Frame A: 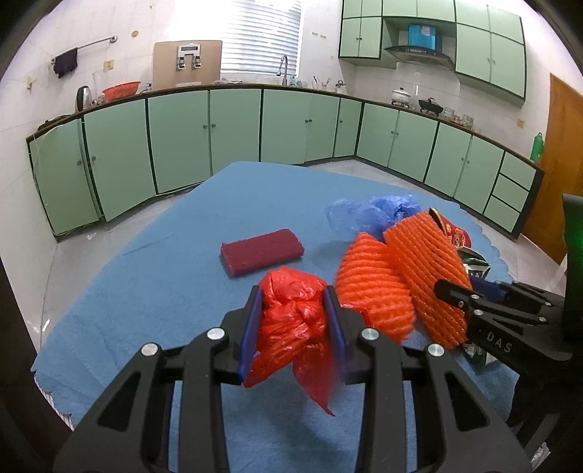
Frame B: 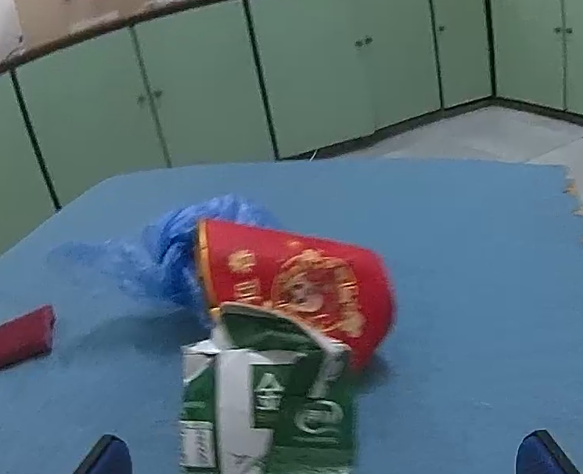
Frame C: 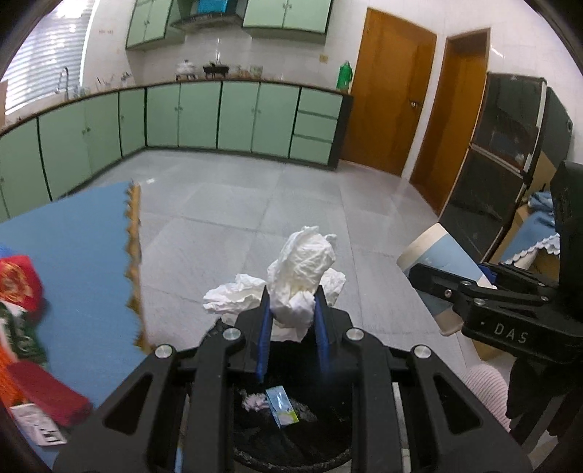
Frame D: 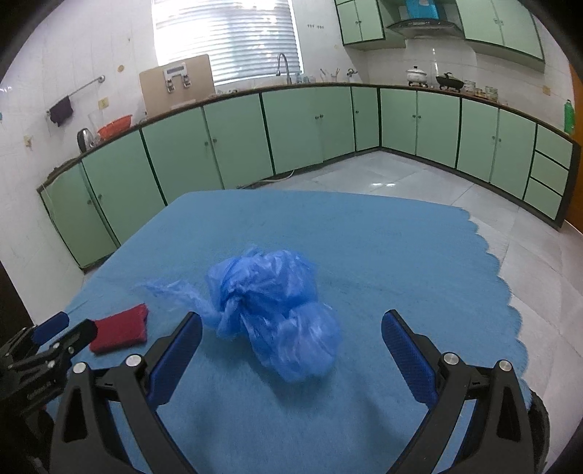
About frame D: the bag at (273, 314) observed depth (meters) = 0.13
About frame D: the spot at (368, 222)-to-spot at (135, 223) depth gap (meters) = 0.97
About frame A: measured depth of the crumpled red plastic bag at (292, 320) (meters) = 0.10
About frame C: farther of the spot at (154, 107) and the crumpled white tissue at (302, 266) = spot at (154, 107)
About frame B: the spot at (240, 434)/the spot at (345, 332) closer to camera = spot at (240, 434)
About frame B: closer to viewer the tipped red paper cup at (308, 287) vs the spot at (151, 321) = tipped red paper cup at (308, 287)
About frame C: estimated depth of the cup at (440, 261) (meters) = 0.13
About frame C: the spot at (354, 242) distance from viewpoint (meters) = 1.18
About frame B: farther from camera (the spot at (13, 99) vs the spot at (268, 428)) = spot at (13, 99)
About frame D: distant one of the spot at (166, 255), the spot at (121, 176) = spot at (121, 176)
